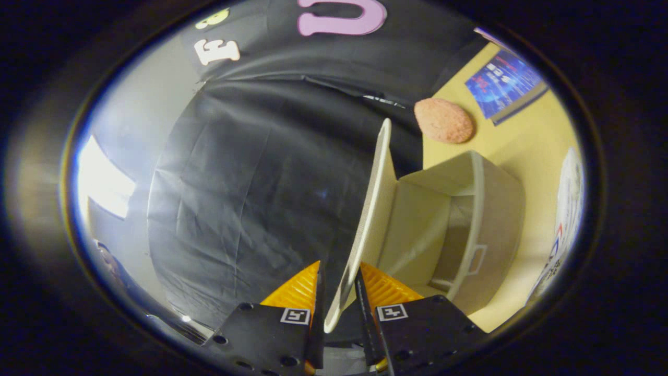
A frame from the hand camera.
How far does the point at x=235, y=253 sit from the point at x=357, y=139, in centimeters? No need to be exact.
82
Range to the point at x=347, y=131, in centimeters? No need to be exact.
72
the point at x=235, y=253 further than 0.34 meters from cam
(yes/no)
Yes.
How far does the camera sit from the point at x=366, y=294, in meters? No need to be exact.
0.08
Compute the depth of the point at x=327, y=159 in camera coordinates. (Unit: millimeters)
708
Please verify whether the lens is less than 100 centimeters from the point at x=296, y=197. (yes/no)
Yes.
